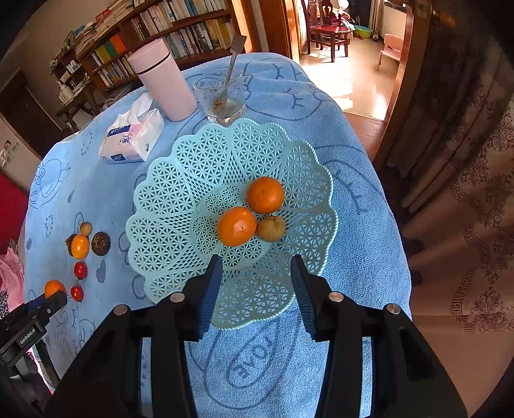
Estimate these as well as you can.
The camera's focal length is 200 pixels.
Operator: If someone meant to list the pink flask and the tan fruit at 272,227 from right to left but mistakenly went left to right, which would they name first, the tan fruit at 272,227 or the pink flask?
Robot: The pink flask.
Operator: If the robot visits the tan fruit at 272,227 first and then the pink flask, which way does it travel between them, left or right?
Robot: Left.
